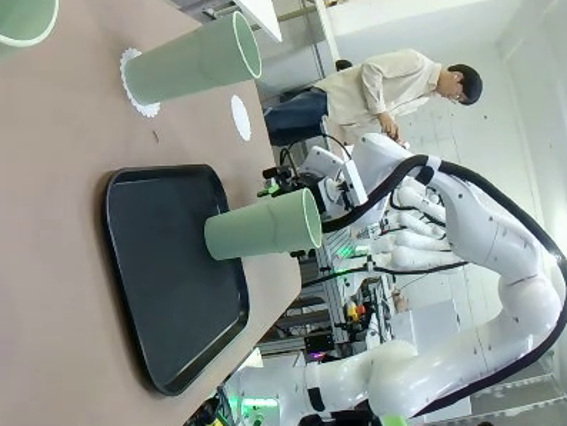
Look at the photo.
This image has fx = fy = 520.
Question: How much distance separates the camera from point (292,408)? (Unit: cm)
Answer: 103.9 cm.

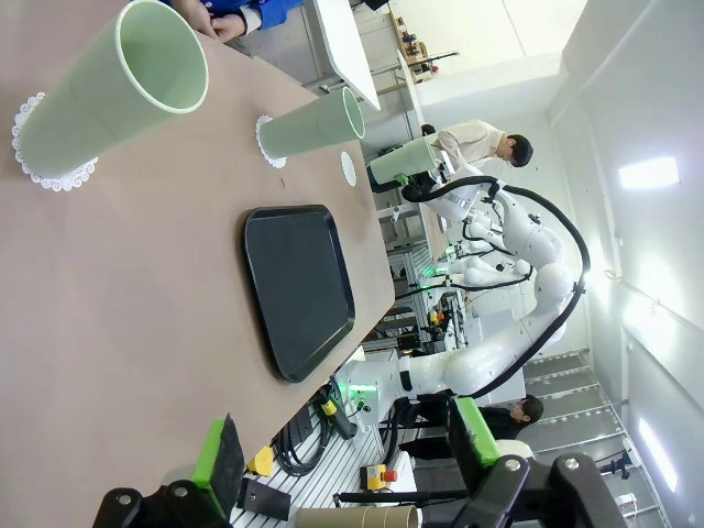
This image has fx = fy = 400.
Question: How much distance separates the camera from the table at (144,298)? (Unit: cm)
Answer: 34.9 cm.

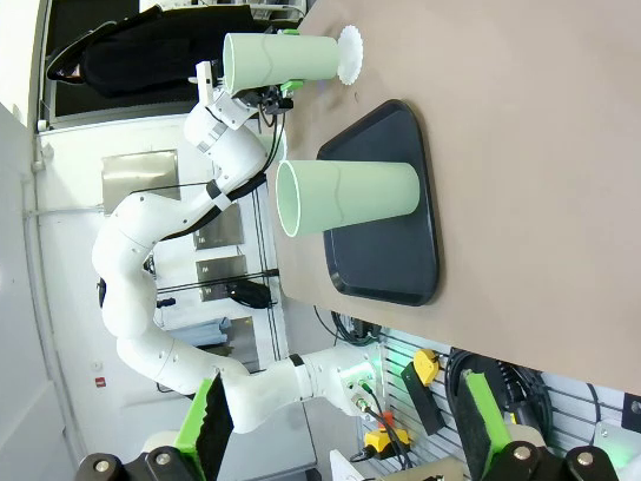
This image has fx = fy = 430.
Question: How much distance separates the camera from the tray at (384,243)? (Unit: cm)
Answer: 60.3 cm.

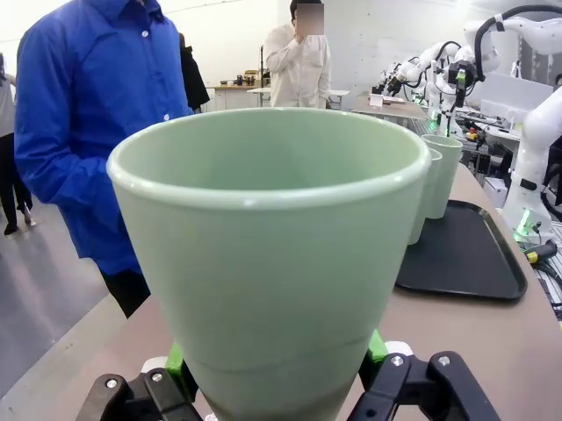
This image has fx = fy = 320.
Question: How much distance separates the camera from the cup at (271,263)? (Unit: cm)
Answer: 5.5 cm.

